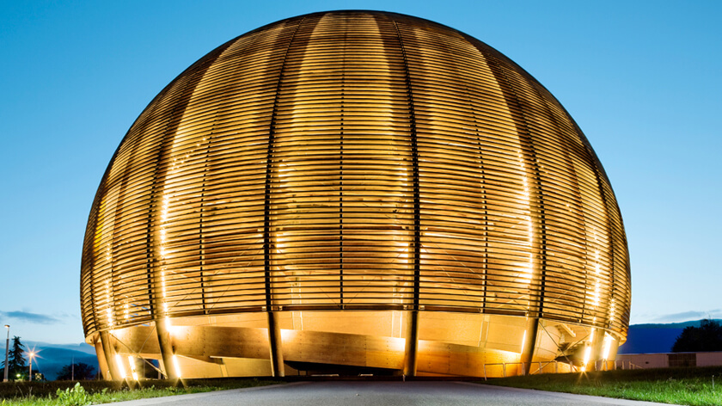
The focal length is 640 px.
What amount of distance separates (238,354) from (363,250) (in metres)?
4.35

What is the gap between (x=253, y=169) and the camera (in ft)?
50.2

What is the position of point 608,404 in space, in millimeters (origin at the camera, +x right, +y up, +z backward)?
(3267, -2656, -8430)

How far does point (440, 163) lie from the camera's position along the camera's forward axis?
50.2ft

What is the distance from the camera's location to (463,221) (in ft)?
49.6

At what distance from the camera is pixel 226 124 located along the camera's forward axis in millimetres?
16328

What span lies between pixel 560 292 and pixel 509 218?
2500mm

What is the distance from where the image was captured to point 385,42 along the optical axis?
17797 millimetres

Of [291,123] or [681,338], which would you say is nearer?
[291,123]

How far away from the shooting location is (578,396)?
10.1 m

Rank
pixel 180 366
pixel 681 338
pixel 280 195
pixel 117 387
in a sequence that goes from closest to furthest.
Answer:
pixel 117 387 < pixel 280 195 < pixel 180 366 < pixel 681 338

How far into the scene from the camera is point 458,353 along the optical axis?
16719 mm

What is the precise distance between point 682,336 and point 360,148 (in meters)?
66.6

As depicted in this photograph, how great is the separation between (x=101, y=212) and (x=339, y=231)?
8.25 meters

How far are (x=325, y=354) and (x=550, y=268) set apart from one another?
19.8 ft

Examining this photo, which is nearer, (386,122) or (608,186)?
(386,122)

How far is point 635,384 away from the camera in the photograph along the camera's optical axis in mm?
10922

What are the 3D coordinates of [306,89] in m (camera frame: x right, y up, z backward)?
(-1.40, 2.90, -16.41)

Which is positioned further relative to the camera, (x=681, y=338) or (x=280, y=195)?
(x=681, y=338)

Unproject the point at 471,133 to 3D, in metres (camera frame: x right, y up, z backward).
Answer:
(2.78, 1.74, -16.11)

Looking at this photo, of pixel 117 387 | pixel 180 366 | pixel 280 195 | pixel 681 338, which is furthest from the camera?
pixel 681 338

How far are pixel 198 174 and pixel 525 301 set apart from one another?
8642 mm

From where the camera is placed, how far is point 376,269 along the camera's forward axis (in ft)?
47.3
